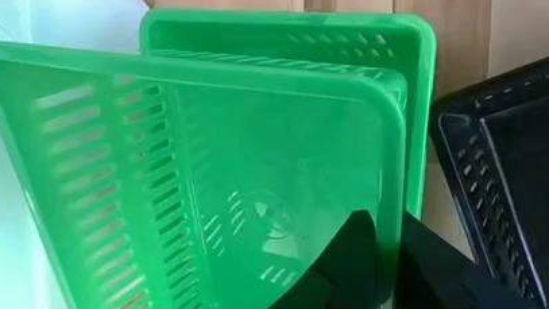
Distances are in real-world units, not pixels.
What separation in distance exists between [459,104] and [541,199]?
75 mm

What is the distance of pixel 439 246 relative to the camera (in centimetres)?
7.9

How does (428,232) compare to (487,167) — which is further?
(487,167)

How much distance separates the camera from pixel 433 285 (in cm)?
6.5

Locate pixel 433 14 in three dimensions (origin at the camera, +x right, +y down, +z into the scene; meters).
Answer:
(0.073, -0.064, 0.192)

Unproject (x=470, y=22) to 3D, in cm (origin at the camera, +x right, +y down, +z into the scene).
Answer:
(8.8, -5.9, 18.6)

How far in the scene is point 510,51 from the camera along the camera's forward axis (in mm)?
181

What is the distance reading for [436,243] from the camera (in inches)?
3.19

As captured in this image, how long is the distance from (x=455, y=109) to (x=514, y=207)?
7.1cm

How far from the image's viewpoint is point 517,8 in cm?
17.7

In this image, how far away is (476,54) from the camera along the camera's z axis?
187 millimetres

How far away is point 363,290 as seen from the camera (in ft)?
0.213

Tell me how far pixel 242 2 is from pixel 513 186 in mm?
162

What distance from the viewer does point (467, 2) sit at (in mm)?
185

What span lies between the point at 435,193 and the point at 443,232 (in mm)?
20

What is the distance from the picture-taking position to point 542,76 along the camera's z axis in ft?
0.444

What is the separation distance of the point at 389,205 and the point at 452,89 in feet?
0.445

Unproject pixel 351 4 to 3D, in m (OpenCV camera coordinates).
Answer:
(0.037, -0.072, 0.207)
